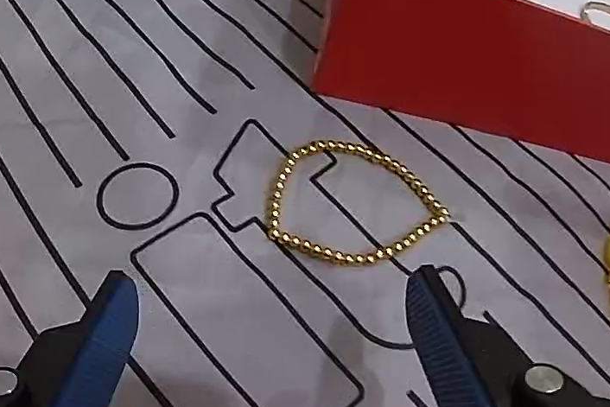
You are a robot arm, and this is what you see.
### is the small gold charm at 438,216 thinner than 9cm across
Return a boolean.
true

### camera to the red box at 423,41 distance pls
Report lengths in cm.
From where the picture was taken, the red box at 423,41 is about 17.4cm away.

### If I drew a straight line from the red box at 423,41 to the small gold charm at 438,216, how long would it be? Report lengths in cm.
The distance from the red box at 423,41 to the small gold charm at 438,216 is 6.0cm.

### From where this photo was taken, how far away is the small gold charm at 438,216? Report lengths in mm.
The range from the camera to the small gold charm at 438,216 is 173mm.

